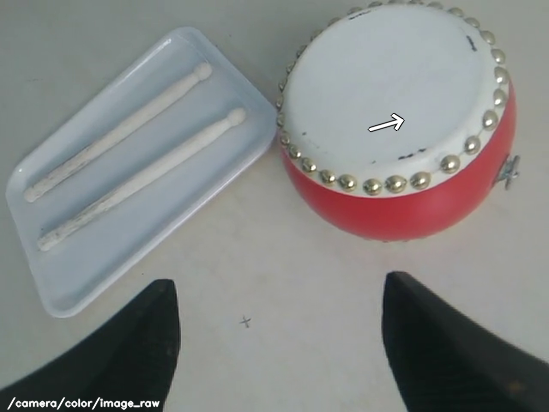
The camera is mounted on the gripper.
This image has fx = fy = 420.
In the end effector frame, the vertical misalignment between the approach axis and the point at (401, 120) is 1.3 inches up.
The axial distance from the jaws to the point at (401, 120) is 4.2 inches.
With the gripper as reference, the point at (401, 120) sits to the right.
